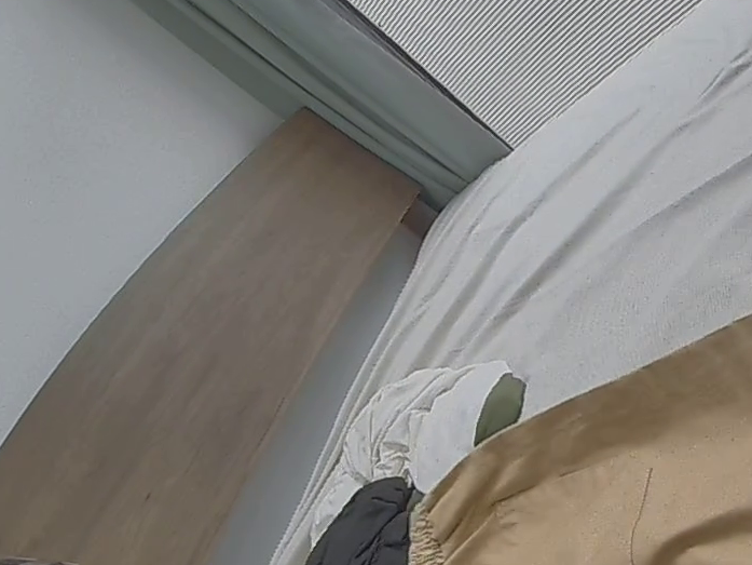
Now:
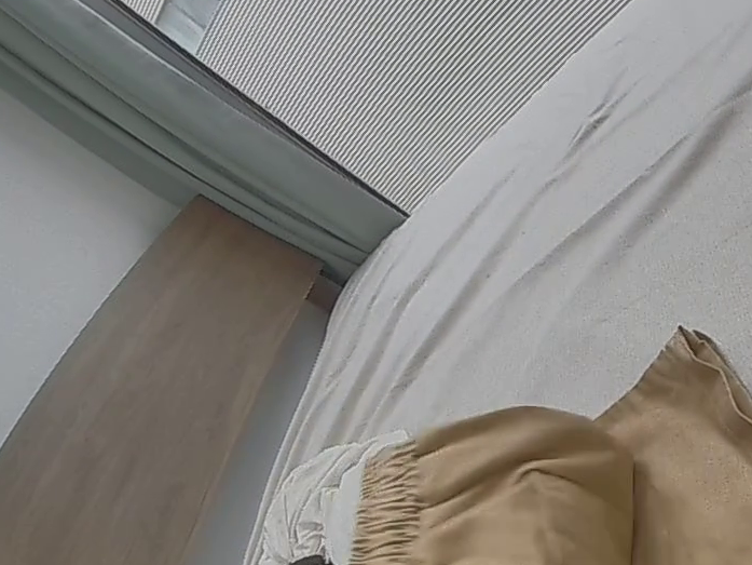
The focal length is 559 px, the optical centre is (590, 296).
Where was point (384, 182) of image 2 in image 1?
[490, 113]
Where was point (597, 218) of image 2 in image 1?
[742, 166]
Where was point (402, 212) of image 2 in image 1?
[508, 145]
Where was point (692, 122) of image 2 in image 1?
out of view
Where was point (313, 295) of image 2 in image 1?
[408, 218]
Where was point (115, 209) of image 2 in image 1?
[219, 112]
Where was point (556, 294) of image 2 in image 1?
[691, 239]
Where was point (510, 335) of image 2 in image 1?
[635, 276]
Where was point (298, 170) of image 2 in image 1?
[407, 91]
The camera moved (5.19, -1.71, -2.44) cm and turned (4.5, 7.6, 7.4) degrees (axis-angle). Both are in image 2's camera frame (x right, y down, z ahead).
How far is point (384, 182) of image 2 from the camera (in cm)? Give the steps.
Match in image 1: (490, 113)
Lens distortion: too large to triangulate
Estimated depth ≈ 141.6 cm
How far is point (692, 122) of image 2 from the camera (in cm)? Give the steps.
Match in image 1: out of view, so can't triangulate
Estimated depth ≈ 51.4 cm
